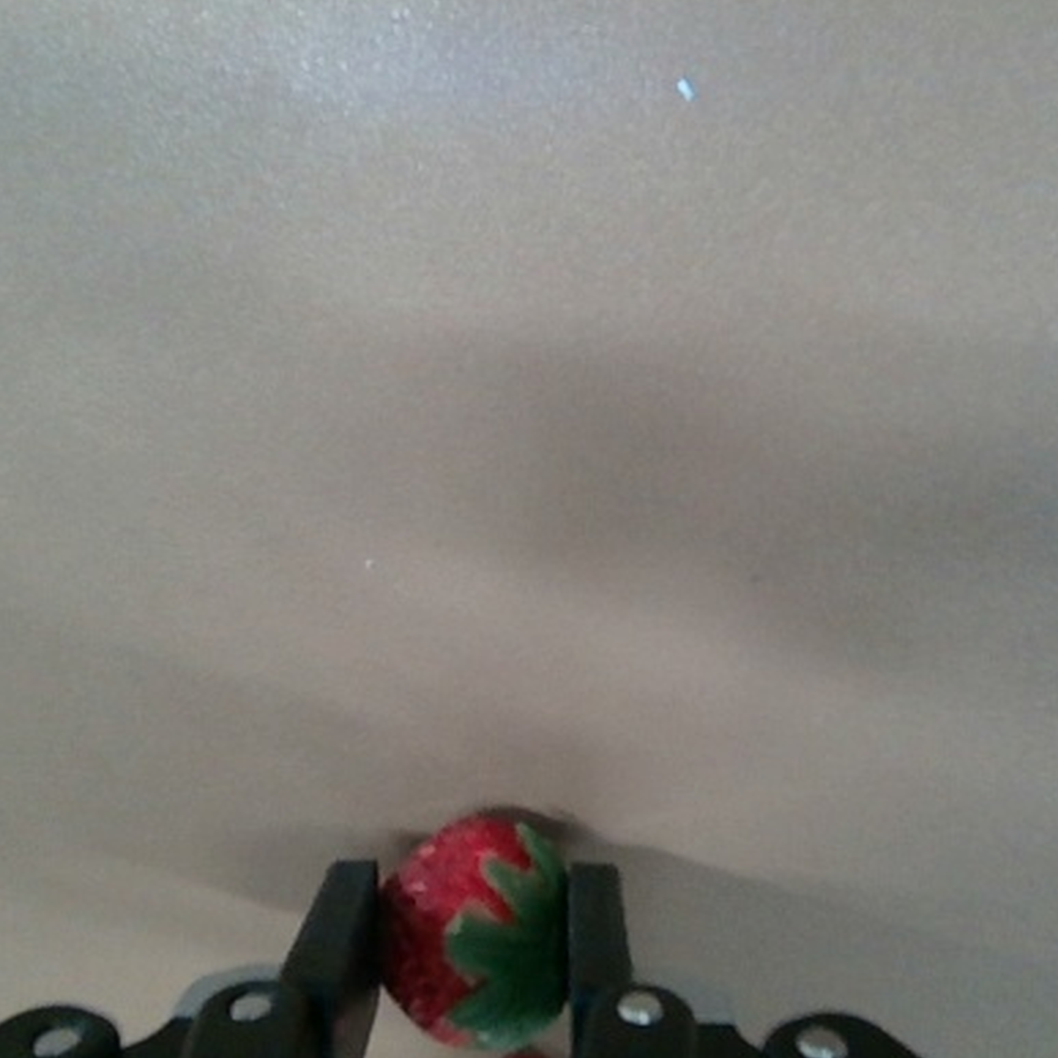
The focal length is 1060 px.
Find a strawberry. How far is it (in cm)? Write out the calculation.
Location: (471, 914)
Opposite edges: (472, 816), (472, 1042)
Span in the image = 1042 - 816 = 226 px
Real span ~ 3.0 cm
Distance = focal length * real span / span in the image = 1060 * 3.0 / 226 = 14.1 cm
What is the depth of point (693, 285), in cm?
13.9
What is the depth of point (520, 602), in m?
0.154
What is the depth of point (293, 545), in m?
0.156
